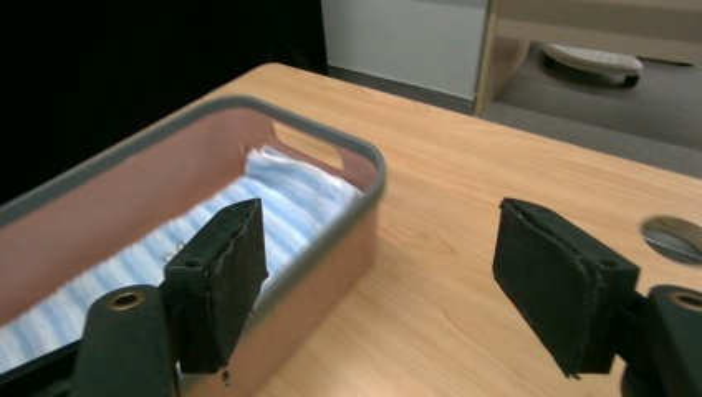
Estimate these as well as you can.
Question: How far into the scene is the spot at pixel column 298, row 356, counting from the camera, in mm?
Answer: ~235 mm

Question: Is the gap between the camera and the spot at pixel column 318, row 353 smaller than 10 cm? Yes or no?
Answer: no

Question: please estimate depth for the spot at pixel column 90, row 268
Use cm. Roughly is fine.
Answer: ~28 cm

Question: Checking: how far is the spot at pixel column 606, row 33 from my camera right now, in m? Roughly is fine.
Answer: ~1.05 m

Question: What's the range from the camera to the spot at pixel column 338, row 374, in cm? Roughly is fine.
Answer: ~23 cm

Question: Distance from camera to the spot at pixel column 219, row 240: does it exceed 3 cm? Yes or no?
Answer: yes

